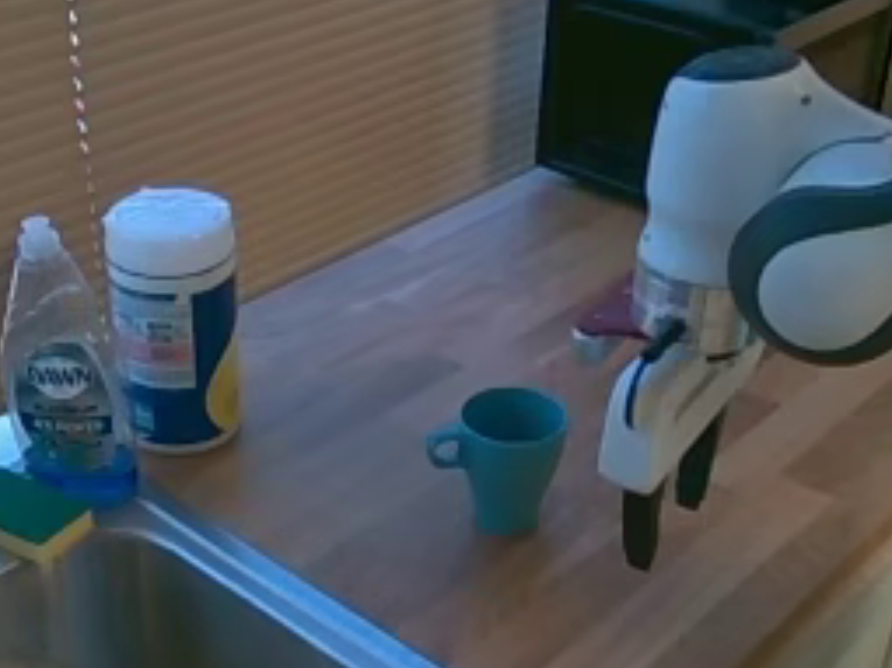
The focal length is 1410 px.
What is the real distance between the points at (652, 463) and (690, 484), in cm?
16.9
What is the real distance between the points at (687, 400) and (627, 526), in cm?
10.6
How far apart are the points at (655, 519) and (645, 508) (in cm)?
1.3
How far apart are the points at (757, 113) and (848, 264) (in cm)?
12.4
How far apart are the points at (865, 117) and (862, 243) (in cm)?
12.3
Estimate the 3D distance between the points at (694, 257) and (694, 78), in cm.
10.7
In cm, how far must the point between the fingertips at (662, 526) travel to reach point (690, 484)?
4.3
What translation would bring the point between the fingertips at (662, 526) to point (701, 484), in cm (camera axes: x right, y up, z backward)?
3.1, 2.8, -1.4
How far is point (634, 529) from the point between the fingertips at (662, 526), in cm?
6.0
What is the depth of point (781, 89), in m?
0.793
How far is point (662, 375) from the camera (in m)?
0.855
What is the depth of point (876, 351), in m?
0.737
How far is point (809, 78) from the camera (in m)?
0.801
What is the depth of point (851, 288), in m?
0.716
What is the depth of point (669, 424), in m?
0.873
